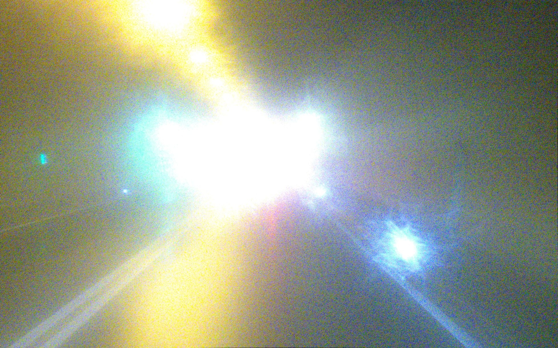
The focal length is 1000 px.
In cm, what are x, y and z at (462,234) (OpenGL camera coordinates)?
(332, -114, -1784)

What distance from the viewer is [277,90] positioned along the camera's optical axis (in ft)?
167

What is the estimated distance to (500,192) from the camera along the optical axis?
48.1 ft

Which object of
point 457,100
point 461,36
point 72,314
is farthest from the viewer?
point 457,100

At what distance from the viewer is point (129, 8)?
74.0 feet

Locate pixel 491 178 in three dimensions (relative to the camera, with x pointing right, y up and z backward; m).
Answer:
(3.33, -0.13, -15.44)

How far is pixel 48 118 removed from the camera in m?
30.7

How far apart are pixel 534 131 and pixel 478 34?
3052mm

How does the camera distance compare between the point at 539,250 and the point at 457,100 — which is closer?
the point at 539,250

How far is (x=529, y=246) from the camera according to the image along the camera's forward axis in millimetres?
12724

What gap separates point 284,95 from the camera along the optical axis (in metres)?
50.8

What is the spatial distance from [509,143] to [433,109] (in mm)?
7099

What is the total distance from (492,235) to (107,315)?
7.14 meters

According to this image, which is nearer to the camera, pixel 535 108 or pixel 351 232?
pixel 535 108

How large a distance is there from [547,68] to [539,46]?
0.31m

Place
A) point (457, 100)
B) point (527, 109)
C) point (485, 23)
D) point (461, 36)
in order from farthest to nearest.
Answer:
1. point (457, 100)
2. point (461, 36)
3. point (485, 23)
4. point (527, 109)

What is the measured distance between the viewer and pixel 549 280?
37.6 feet

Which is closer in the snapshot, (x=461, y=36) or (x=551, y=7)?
(x=551, y=7)

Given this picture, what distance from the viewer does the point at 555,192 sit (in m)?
11.9

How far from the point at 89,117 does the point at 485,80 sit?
23.8 meters

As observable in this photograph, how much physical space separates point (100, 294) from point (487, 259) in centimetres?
576

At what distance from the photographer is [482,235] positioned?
49.2 feet

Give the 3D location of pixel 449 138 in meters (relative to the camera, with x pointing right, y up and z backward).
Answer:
(3.36, 0.62, -19.40)
